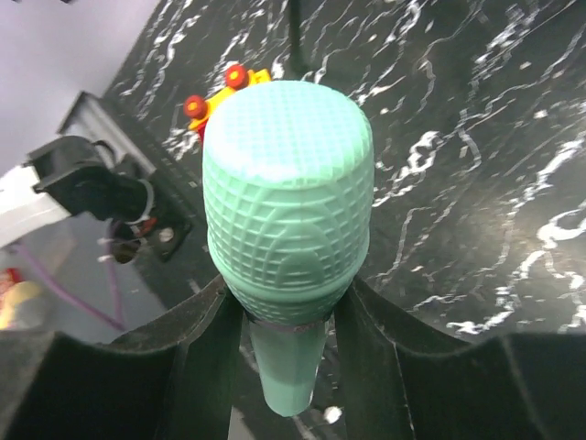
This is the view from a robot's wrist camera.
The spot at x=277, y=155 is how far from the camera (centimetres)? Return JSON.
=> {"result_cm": 6.8}
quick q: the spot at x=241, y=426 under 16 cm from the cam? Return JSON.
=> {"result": false}
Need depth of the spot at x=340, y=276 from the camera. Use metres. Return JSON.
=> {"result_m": 0.089}
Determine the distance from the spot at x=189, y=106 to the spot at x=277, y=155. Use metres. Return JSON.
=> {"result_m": 0.397}
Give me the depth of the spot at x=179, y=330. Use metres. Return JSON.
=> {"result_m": 0.079}
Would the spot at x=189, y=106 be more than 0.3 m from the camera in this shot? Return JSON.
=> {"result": true}
